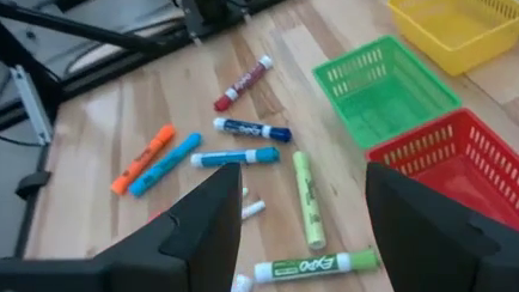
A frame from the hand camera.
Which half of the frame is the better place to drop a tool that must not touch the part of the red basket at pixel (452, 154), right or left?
left

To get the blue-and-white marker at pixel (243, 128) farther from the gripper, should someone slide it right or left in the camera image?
left

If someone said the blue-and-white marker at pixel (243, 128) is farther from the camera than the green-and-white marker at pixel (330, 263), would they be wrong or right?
right

